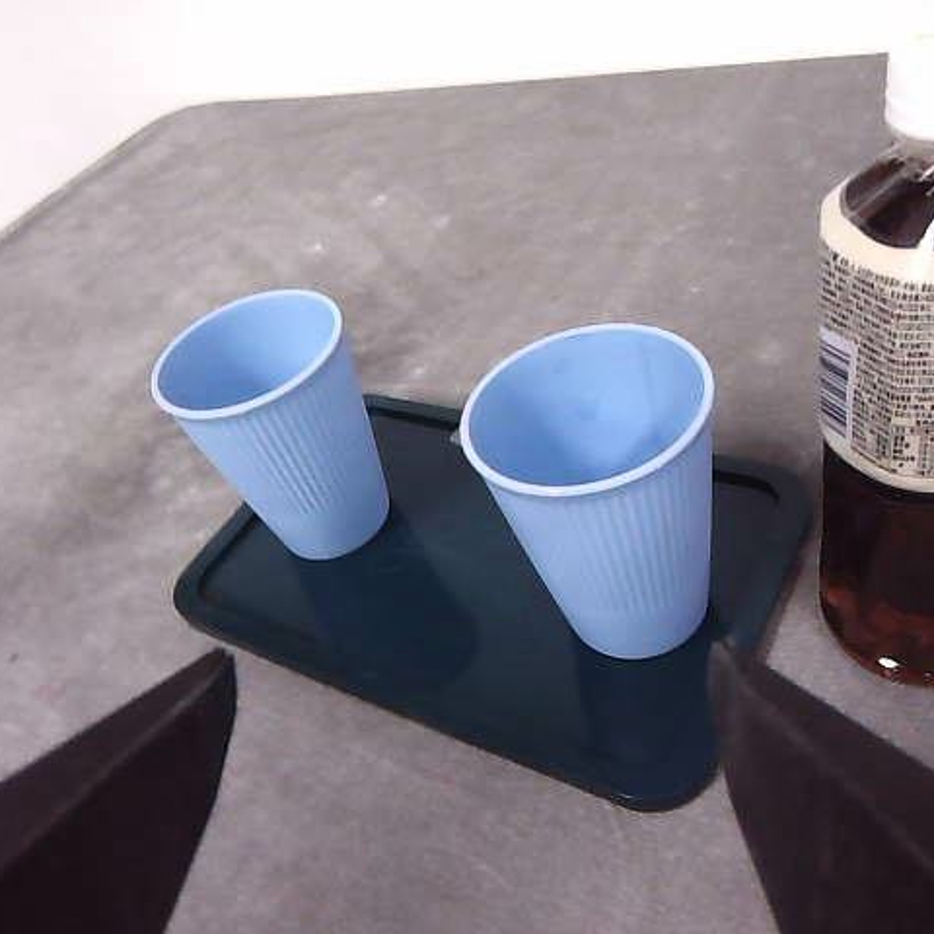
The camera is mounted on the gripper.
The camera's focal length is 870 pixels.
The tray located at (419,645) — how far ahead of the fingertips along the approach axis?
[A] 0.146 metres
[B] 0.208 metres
B
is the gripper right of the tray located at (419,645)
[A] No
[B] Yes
B
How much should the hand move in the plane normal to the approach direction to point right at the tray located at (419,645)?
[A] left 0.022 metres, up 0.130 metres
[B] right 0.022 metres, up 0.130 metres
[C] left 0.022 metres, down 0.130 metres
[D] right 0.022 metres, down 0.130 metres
C
